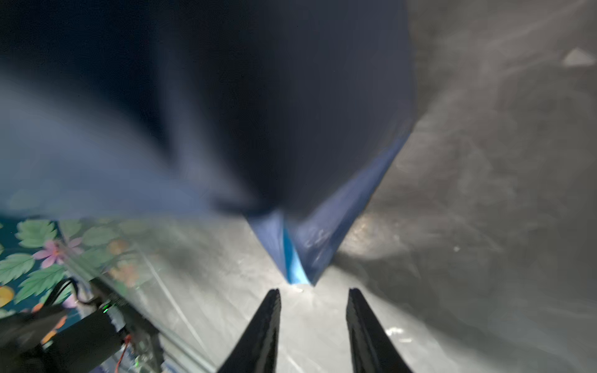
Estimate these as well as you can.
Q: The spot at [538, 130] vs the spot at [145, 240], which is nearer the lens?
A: The spot at [538, 130]
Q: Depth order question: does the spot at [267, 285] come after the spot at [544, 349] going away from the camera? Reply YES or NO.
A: YES
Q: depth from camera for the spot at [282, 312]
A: About 13.9 centimetres
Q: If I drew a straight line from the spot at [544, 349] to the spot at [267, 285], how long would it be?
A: About 13.2 centimetres
